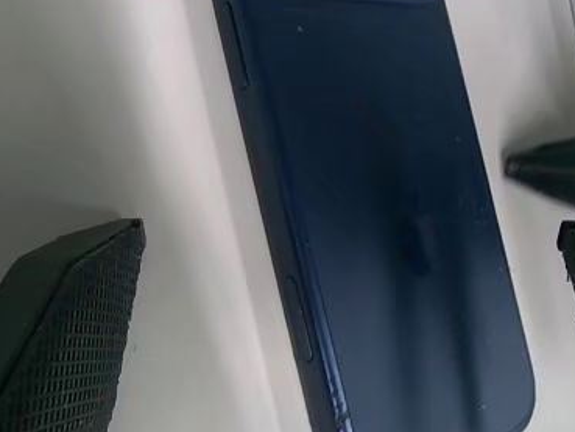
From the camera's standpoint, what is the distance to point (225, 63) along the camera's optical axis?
11.9 centimetres

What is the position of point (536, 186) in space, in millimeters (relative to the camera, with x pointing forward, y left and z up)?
(182, -75, 9)

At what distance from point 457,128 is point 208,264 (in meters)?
0.08

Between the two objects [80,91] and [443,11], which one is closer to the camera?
[80,91]

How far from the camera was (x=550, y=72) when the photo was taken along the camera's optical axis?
0.719 ft

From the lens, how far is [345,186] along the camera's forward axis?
0.410 feet

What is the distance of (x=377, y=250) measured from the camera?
12.9cm

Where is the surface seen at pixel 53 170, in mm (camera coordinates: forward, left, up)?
(94, 36, 7)

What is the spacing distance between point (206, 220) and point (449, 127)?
0.07 m

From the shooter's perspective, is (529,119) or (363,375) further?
(529,119)

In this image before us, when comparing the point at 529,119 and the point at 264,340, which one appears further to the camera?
the point at 529,119

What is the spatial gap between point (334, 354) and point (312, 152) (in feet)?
0.13

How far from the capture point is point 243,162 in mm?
120

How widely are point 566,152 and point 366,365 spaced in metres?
0.10

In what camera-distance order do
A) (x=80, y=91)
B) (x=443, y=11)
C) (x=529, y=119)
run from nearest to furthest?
(x=80, y=91), (x=443, y=11), (x=529, y=119)

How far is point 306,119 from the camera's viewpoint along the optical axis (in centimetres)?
12.0

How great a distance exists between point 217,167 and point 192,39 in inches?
0.98

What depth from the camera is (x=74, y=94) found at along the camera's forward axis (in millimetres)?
98

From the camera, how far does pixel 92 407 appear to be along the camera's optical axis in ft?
0.26

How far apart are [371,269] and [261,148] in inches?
1.36

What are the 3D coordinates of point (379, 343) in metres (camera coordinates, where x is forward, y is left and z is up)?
(0.126, -0.019, -0.026)

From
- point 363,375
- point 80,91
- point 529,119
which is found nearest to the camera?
point 80,91

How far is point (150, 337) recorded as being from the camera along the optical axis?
0.335 feet
